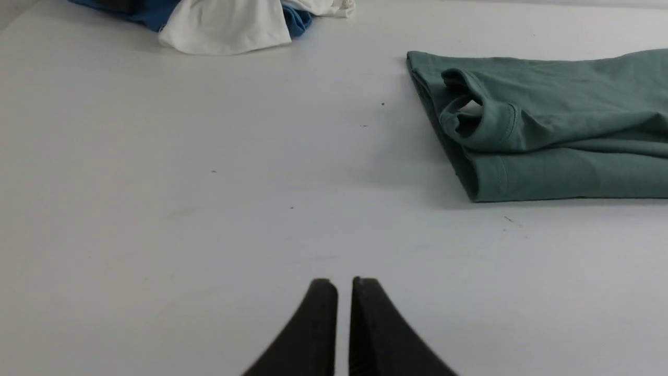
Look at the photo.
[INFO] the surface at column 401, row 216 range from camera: 341 mm
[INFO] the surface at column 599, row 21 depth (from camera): 705 mm
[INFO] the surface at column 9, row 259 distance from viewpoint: 284 mm
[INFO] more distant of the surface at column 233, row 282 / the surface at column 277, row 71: the surface at column 277, row 71
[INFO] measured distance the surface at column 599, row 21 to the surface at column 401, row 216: 571 mm
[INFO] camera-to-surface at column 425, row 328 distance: 268 mm
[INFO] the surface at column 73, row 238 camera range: 300 mm
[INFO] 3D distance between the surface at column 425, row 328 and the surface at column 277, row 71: 337 mm
